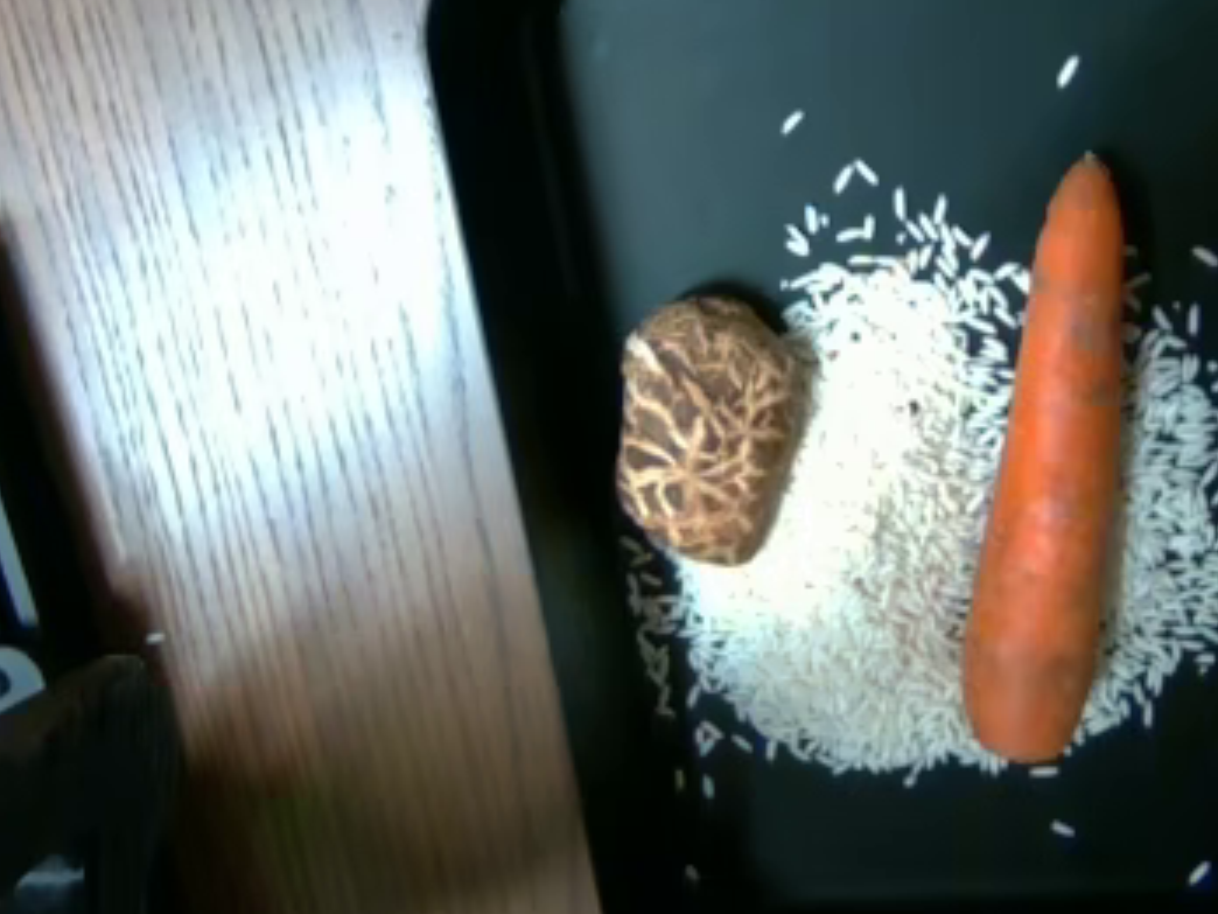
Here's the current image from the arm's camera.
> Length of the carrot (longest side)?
13.5 cm
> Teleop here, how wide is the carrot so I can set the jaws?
2.4 cm
